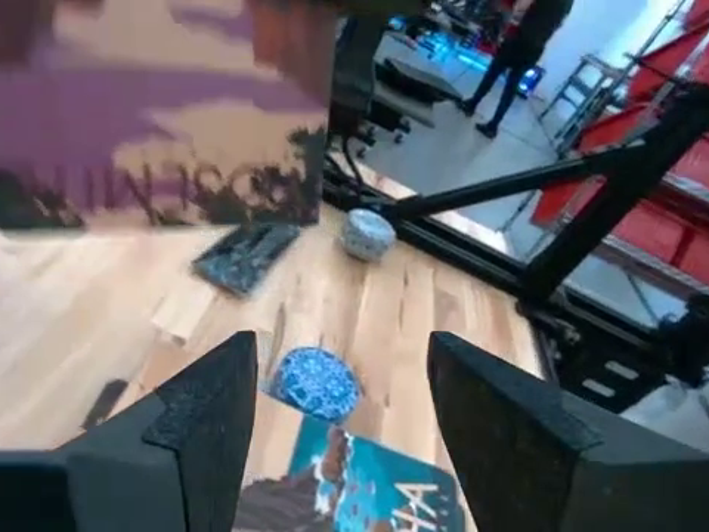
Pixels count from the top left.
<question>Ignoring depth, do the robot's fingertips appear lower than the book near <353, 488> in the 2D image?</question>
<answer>no</answer>
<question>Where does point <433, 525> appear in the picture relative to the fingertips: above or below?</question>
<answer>below</answer>
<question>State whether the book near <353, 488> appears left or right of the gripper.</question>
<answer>right</answer>
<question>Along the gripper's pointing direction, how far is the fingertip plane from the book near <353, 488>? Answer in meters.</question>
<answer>0.133</answer>
